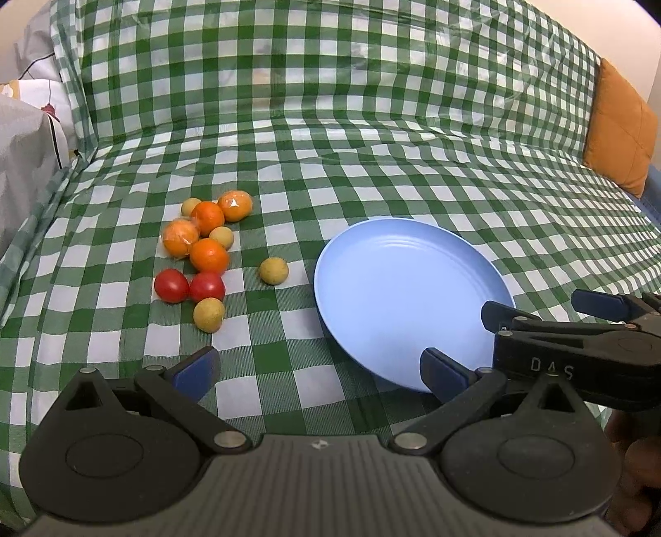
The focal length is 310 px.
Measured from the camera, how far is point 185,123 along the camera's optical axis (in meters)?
0.475

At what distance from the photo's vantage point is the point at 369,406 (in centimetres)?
21.4

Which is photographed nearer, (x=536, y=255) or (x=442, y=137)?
(x=536, y=255)

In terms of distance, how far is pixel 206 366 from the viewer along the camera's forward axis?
0.394 ft

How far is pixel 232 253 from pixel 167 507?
0.951ft

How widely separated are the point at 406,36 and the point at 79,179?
2.159 feet

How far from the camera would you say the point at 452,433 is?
0.061 meters

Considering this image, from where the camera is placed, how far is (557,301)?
0.308 m

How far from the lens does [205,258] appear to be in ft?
0.871

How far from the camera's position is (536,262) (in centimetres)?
35.2

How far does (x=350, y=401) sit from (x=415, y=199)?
291 millimetres

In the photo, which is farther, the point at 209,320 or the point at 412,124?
the point at 412,124

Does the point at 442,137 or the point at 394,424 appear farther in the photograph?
the point at 442,137

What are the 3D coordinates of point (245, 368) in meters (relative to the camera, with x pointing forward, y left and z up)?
(0.225, 0.059, -0.072)

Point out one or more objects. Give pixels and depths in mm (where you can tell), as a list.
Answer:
- empty blue plate (397, 289): 292 mm
- orange cushion (620, 128)

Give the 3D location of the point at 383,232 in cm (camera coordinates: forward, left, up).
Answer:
(32.7, -6.6, 4.7)

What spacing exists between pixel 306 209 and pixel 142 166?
273 millimetres

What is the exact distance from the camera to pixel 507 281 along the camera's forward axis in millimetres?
316
